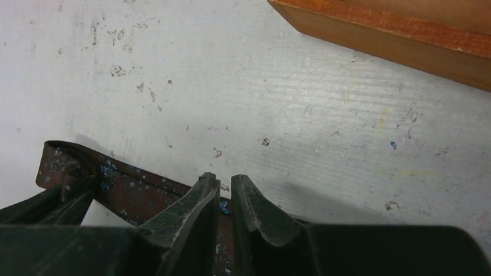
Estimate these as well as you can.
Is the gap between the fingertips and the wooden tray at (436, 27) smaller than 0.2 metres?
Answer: yes
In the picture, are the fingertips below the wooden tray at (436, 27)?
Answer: yes
